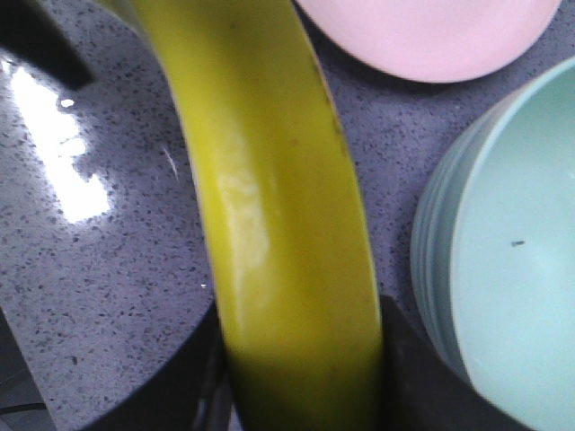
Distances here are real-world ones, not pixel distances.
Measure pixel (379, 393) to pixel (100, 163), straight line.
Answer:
The straight-line distance between pixel (379, 393) and pixel (100, 163) is 202 millimetres.
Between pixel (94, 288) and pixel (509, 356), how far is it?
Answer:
Going straight from pixel (509, 356) to pixel (94, 288) covers 241 millimetres.
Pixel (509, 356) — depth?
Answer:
From the viewpoint of this photo, pixel (509, 356) is 267 millimetres away.
